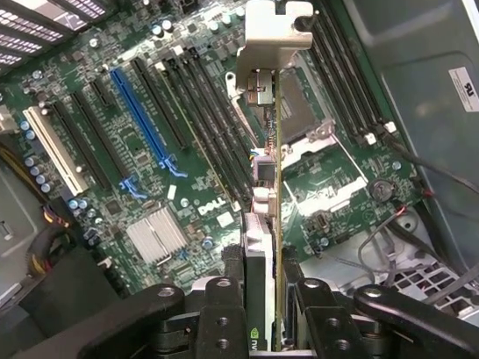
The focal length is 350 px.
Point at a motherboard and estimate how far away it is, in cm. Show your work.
Pixel: (139, 130)
Opposite edges: (71, 210), (359, 44)
Apparent span = sqrt((359 - 71)^2 + (210 - 44)^2) = 332 px
Actual span: about 30.7 cm
Depth = focal length * actual span / apparent span = 350 * 30.7 / 332 = 32.4 cm
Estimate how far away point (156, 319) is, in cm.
9.3
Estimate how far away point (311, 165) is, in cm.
32.7
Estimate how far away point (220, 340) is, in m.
0.08
